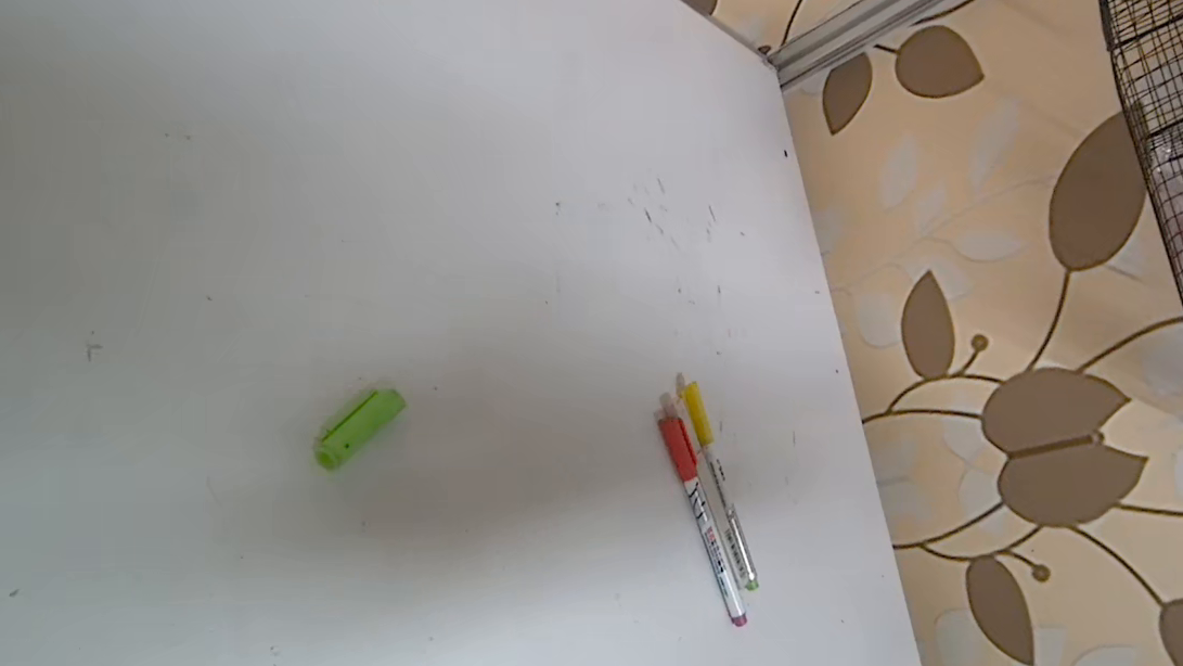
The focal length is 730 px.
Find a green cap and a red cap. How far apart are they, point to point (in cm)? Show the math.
Green cap: pixel (376, 409), depth ≈ 29.8 cm
Red cap: pixel (672, 427), depth ≈ 46.7 cm
Gap in the image plane ≈ 11.9 cm
Depth gap = 46.7 − 29.8 = 16.9 cm
Distance = √(gap in the image plane² + depth gap²) = √(11.9² + 16.9²) = 20.7 cm
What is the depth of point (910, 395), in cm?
79.5
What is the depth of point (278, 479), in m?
0.269
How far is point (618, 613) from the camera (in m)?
0.397
